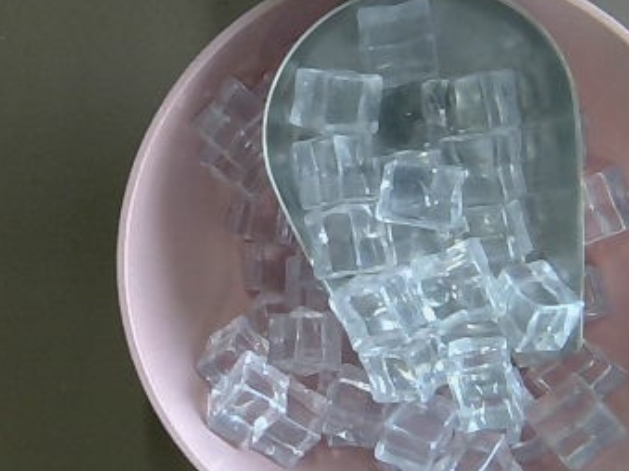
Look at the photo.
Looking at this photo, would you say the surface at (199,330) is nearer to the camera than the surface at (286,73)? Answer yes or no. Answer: No
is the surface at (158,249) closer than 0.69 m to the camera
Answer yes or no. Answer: Yes
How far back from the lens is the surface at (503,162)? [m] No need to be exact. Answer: 0.29
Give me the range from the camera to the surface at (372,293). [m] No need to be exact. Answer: 0.29
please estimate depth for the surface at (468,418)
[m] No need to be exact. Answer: 0.30
